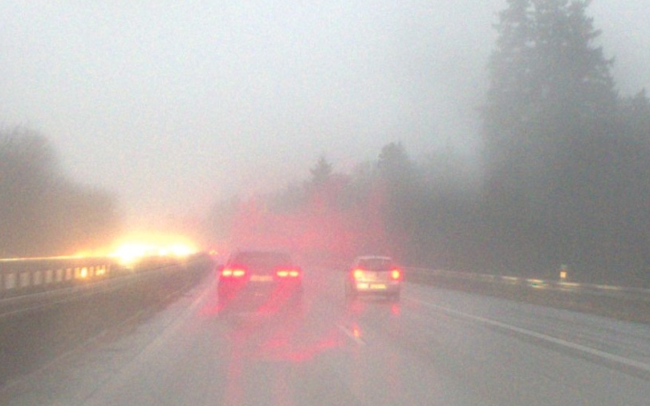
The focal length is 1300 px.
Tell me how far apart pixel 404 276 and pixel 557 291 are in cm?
500

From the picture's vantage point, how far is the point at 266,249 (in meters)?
27.0

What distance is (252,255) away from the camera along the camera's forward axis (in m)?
26.9

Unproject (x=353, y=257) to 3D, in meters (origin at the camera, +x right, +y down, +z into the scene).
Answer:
(0.92, 1.69, 41.44)

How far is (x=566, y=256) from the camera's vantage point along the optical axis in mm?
42191

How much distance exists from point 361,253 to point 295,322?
14817mm

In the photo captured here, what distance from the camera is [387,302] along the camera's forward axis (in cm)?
4141

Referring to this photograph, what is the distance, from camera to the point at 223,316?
88.2 ft

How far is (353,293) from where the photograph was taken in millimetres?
41470

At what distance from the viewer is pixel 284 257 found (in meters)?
26.9

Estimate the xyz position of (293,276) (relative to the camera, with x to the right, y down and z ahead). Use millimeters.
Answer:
(-661, 1462, 26941)

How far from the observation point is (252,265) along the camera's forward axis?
1059 inches

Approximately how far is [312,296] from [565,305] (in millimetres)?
17131

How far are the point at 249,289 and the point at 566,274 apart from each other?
18026 mm

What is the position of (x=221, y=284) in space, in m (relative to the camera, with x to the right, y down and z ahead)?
(-2.15, 1.63, 26.94)

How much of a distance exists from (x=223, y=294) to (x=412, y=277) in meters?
15.5

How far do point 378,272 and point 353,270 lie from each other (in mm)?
804

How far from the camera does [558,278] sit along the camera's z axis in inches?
1663
